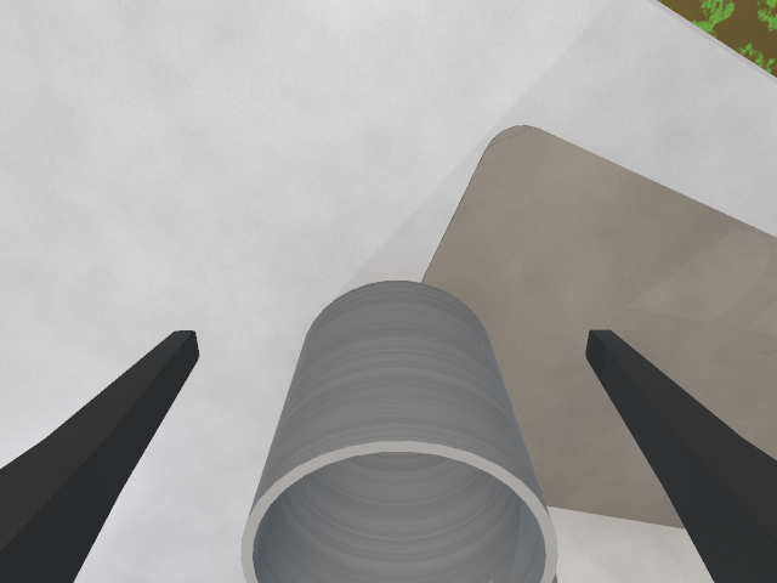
1. Is the surface at (192, 562) on the left or right of the gripper as seen in the photo?
Left for the surface at (192, 562).
2. Exercise: find the lateral displacement from the fingertips to the mug. In mm, please.
Roughly 3 mm right for the mug.
3. How far left/right must the TCP travel to sit in line with the surface at (475, 216) in mm?
Probably 31 mm right.
